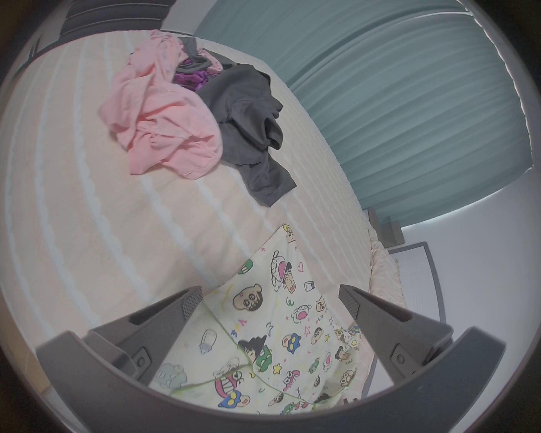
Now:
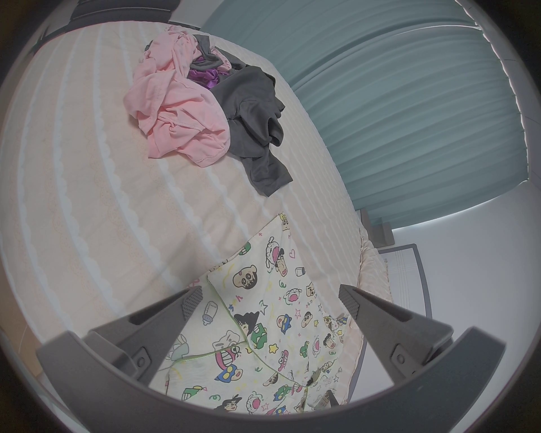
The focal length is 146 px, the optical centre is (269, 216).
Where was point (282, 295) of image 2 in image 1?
[289, 313]
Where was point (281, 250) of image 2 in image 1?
[288, 265]
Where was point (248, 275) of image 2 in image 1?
[251, 295]
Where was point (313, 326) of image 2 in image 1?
[323, 341]
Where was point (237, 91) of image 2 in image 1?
[228, 91]
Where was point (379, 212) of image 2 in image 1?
[387, 210]
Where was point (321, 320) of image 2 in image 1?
[332, 334]
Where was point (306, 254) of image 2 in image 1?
[315, 266]
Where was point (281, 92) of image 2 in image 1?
[278, 91]
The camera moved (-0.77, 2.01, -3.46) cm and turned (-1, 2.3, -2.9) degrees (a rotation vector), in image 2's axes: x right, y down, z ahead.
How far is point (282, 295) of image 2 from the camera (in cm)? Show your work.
Match in image 1: (289, 313)
Lens distortion: too large to triangulate
Depth ≈ 29.2 cm
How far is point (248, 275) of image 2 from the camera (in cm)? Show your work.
Match in image 1: (251, 295)
Lens distortion: too large to triangulate
Depth ≈ 24.1 cm
